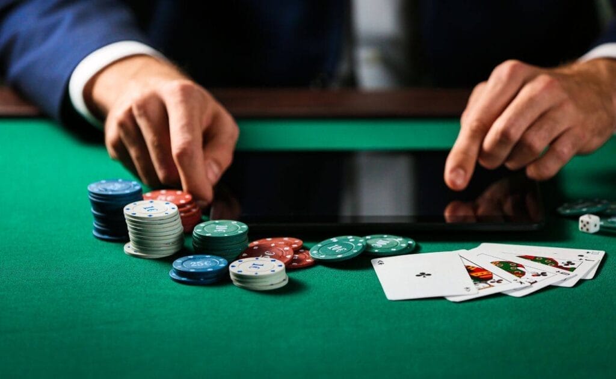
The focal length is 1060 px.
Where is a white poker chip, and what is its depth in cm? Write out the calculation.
Location: (256, 267)
Endpoints: (229, 268), (284, 266)
Size in the image = sqrt((284 - 229)^2 + (268 - 266)^2) = 55 px
Actual size: about 3.6 cm
Depth = focal length * actual size / size in the image = 1060 * 3.6 / 55 = 69.4 cm
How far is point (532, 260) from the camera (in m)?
0.727
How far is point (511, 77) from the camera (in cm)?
88.6
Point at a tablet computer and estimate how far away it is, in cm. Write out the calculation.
Location: (369, 195)
Endpoints: (216, 187), (542, 204)
Size in the image = sqrt((542 - 216)^2 + (204 - 187)^2) = 326 px
Actual size: about 26.1 cm
Depth = focal length * actual size / size in the image = 1060 * 26.1 / 326 = 84.9 cm
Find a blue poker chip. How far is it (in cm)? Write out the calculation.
Location: (200, 266)
Endpoints: (173, 266), (228, 266)
Size in the image = 228 - 173 = 55 px
Actual size: about 3.6 cm
Depth = focal length * actual size / size in the image = 1060 * 3.6 / 55 = 69.4 cm
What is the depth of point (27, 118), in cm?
114.7
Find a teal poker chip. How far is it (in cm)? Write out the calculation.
Location: (338, 248)
Endpoints: (310, 254), (365, 243)
Size in the image = sqrt((365 - 310)^2 + (254 - 243)^2) = 56 px
Actual size: about 3.9 cm
Depth = focal length * actual size / size in the image = 1060 * 3.9 / 56 = 73.8 cm
